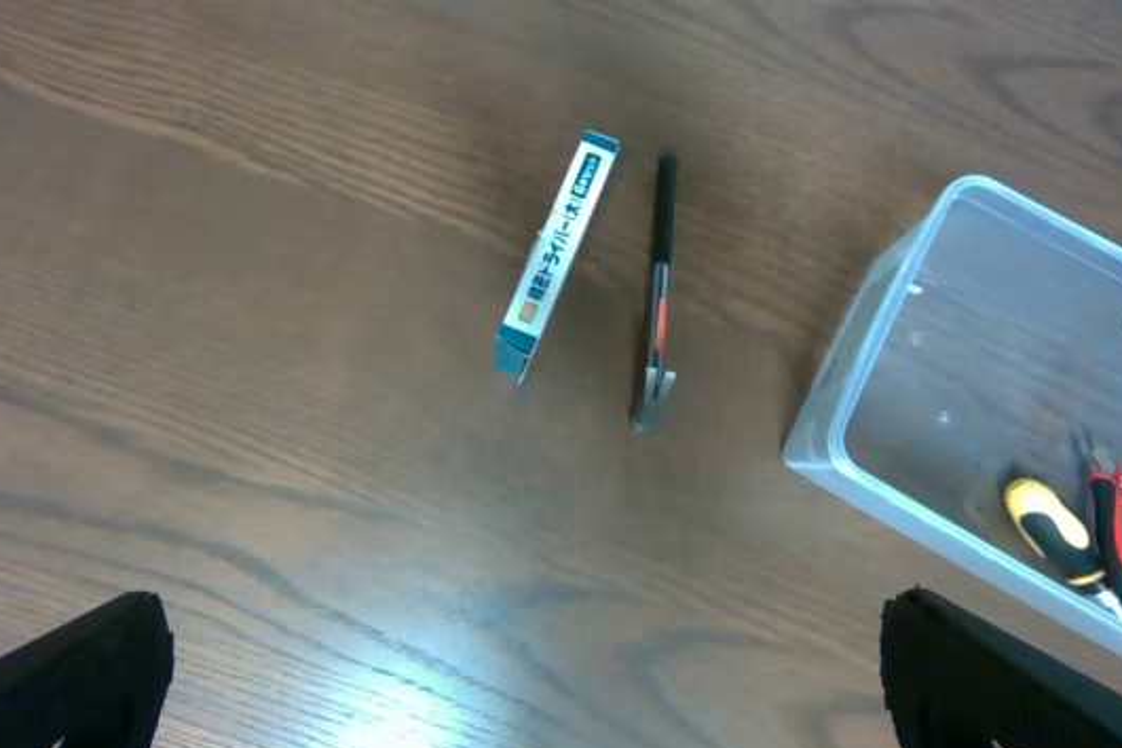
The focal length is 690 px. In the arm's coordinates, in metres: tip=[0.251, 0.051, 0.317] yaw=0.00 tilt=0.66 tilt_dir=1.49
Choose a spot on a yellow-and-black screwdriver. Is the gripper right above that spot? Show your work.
Yellow-and-black screwdriver: at (1051, 527)
Spot straight below the gripper: (507, 547)
Offset right in the picture ≈ 0.330 m
Offset up in the picture ≈ 0.014 m
Picture right, in the arm's axes = (cos(yaw), sin(yaw)) = (cos(0.00), sin(0.00)) = (1.000, 0.000)
Picture up, in the arm's axes = (-sin(yaw), cos(yaw)) = (0.000, 1.000)
Move = offset right · picture right + offset up · picture up = 0.330 · (1.000, 0.000) + 0.014 · (0.000, 1.000) = (0.330, 0.014) m
New position = tip + move = (0.251, 0.051) + (0.330, 0.014) = (0.581, 0.065) m
Length of the move = √(0.330² + 0.014²) = 0.330 m
Lined up (within 0.02 m)? 0.330 ≥ 0.02, so no
